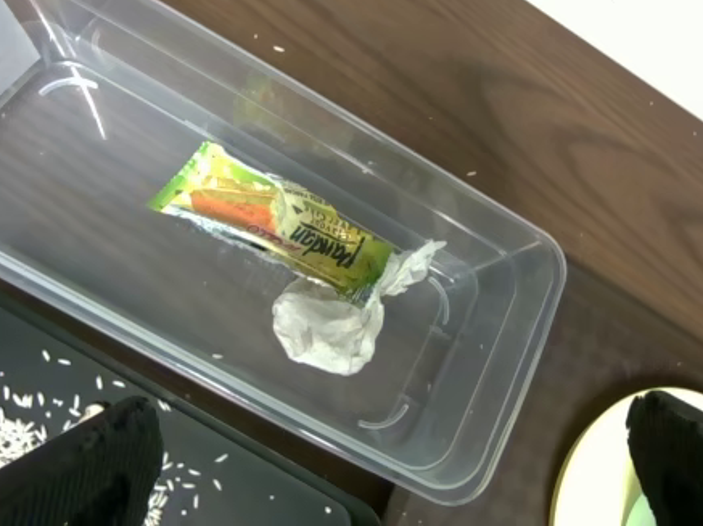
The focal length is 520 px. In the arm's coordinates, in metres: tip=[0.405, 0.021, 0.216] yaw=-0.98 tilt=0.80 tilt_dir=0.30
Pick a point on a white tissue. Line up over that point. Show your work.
White tissue: at (325, 327)
Going straight down, the gripper lands at: (281, 407)
Gap right in the image ≈ 0.020 m
Gap up in the image ≈ 0.042 m
Image right, in the arm's axes = (cos(yaw), sin(yaw)) = (cos(-0.98), sin(-0.98)) = (0.557, -0.830)
Image up, in the arm's axes = (-sin(yaw), cos(yaw)) = (0.830, 0.557)
Move = gap right × image right + gap up × image up = 0.020 × (0.557, -0.830) + 0.042 × (0.830, 0.557) = (0.046, 0.007) m
New position = tip + move = (0.405, 0.021) + (0.046, 0.007) = (0.451, 0.028) m
Length of the move = √(0.046² + 0.007²) = 0.047 m
Lined up to begin with (within 0.02 m)? 0.047 ≥ 0.02, so no
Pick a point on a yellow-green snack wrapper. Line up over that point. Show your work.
Yellow-green snack wrapper: at (246, 205)
Going straight down, the gripper lands at: (281, 407)
Gap right in the image ≈ -0.027 m
Gap up in the image ≈ 0.111 m
Image right, in the arm's axes = (cos(yaw), sin(yaw)) = (cos(-0.98), sin(-0.98)) = (0.557, -0.830)
Image up, in the arm's axes = (-sin(yaw), cos(yaw)) = (0.830, 0.557)
Move = gap right × image right + gap up × image up = -0.027 × (0.557, -0.830) + 0.111 × (0.830, 0.557) = (0.077, 0.084) m
New position = tip + move = (0.405, 0.021) + (0.077, 0.084) = (0.482, 0.105) m
Length of the move = √(0.077² + 0.084²) = 0.114 m
Lined up to begin with (within 0.02 m)? 0.114 ≥ 0.02, so no
